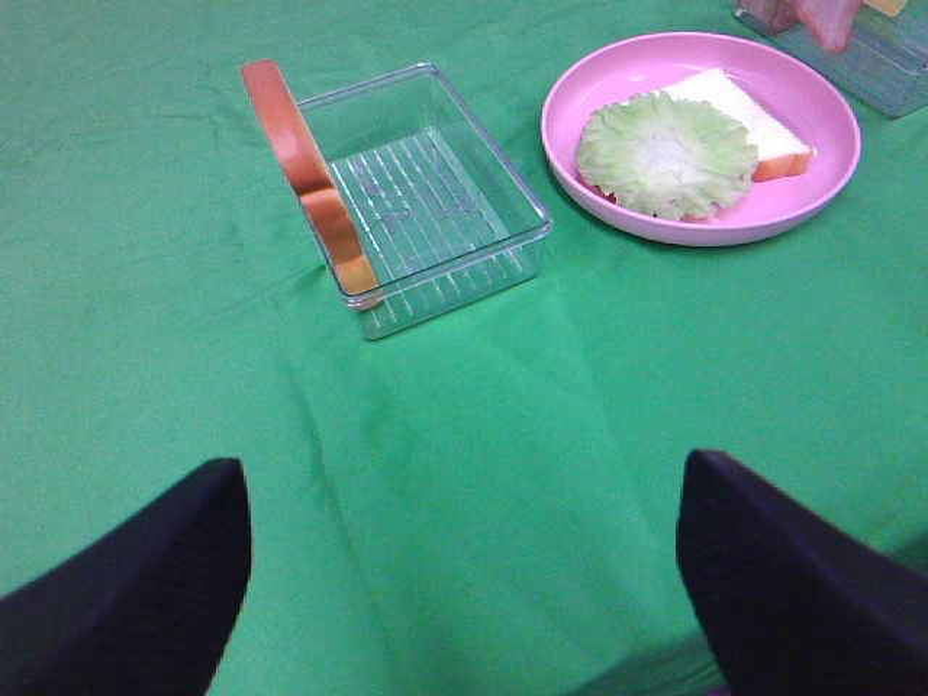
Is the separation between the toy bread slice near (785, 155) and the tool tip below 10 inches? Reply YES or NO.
NO.
